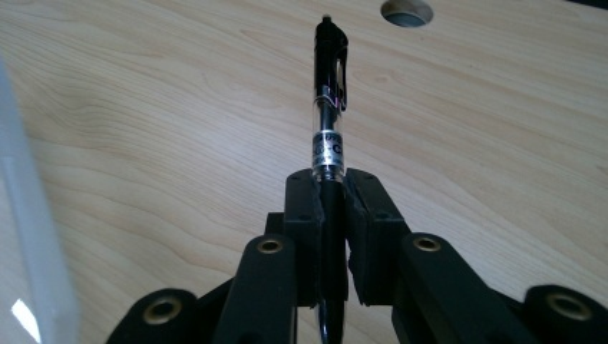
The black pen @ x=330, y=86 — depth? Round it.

11 centimetres

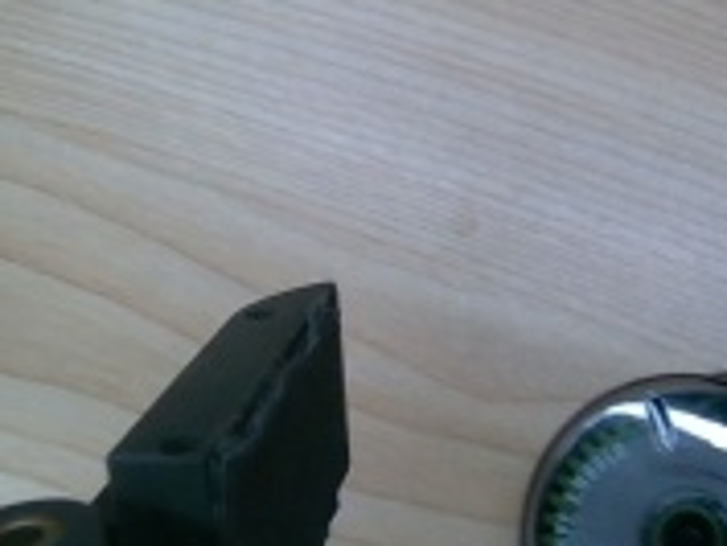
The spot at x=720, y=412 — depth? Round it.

12 centimetres

